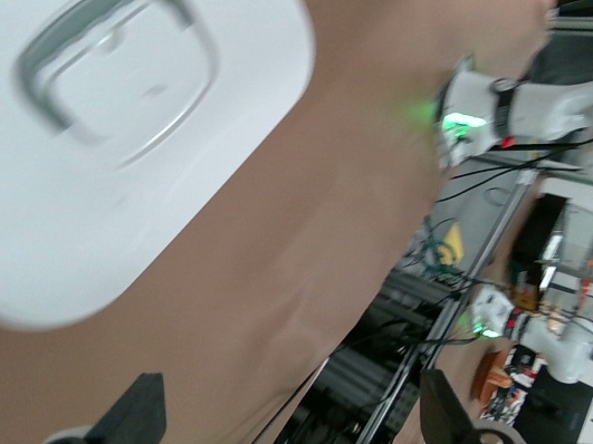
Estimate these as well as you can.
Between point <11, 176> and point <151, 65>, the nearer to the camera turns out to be point <11, 176>.
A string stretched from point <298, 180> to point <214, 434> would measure 42.6 centimetres.
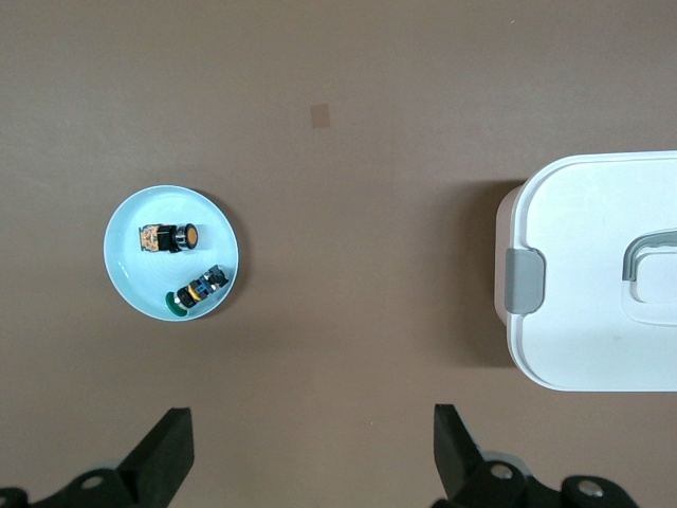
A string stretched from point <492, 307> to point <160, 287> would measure 46.3 centimetres.
